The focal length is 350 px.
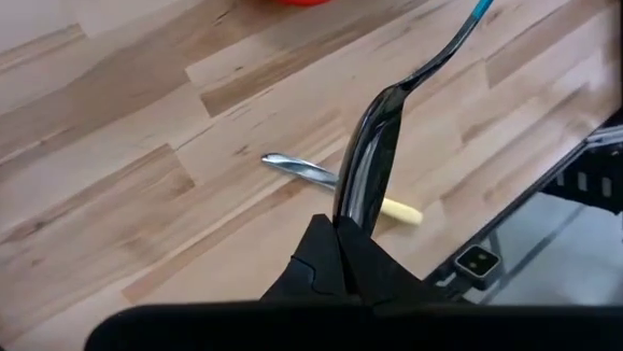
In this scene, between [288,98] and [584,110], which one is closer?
[288,98]

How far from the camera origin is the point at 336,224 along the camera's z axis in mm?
100

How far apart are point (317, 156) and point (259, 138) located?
2.49 inches

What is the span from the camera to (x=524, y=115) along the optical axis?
483mm

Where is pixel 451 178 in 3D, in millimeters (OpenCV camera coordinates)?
(178, 4, 443)

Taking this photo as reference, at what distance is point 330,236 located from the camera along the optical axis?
0.090 m

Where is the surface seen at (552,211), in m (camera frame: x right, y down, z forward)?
(1.662, 0.249, 2.390)

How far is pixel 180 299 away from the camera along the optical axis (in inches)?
12.34

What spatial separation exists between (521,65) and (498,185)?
0.538ft

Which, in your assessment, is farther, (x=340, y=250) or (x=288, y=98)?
(x=288, y=98)

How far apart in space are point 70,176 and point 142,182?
4.9 centimetres

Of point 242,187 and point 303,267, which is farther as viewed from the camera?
point 242,187

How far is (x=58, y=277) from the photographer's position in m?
0.264

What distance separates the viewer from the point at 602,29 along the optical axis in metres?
0.524

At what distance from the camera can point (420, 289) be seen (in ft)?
0.210

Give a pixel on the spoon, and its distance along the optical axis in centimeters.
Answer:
(368, 163), 10.0 centimeters

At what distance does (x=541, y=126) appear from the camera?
50.8 centimetres

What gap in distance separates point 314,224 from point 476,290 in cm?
42.2
